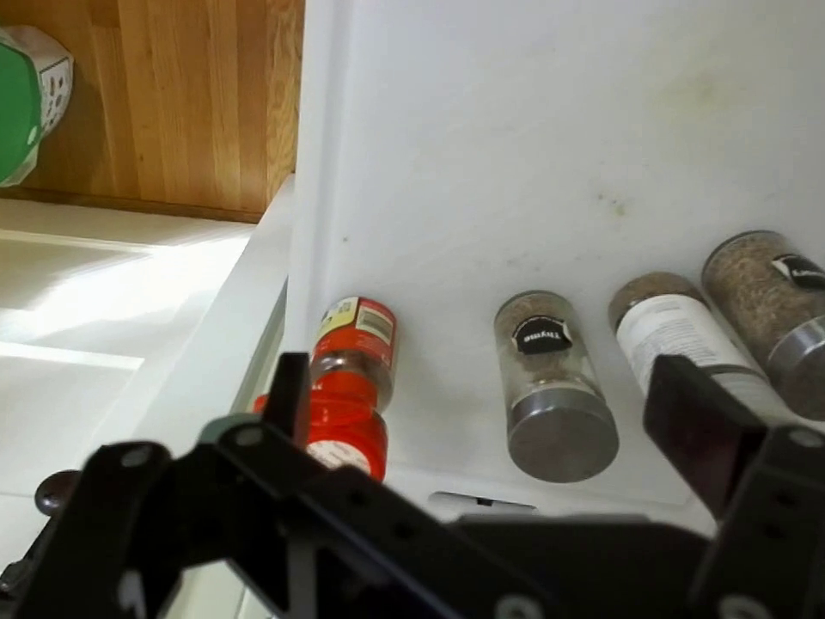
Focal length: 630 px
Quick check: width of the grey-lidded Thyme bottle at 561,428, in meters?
0.038 m
